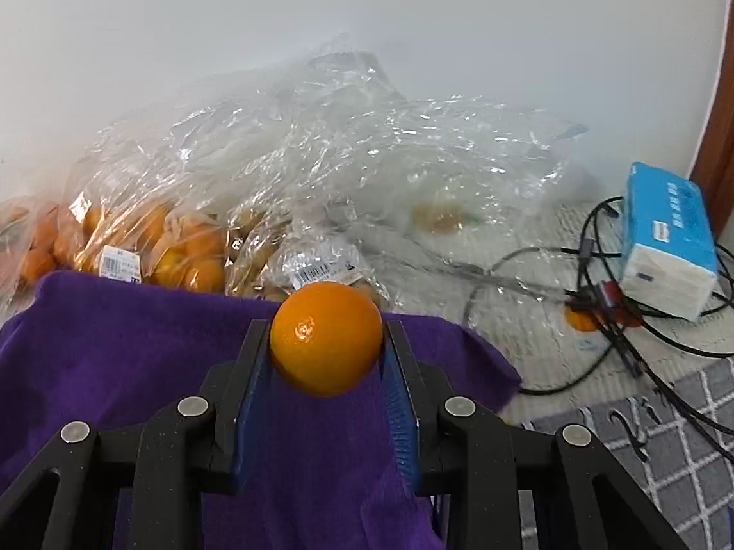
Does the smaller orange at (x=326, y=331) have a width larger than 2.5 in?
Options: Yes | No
No
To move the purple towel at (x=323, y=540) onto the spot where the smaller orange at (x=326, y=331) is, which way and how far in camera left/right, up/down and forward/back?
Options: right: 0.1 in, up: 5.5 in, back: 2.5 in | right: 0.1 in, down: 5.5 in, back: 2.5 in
right: 0.1 in, up: 5.5 in, back: 2.5 in
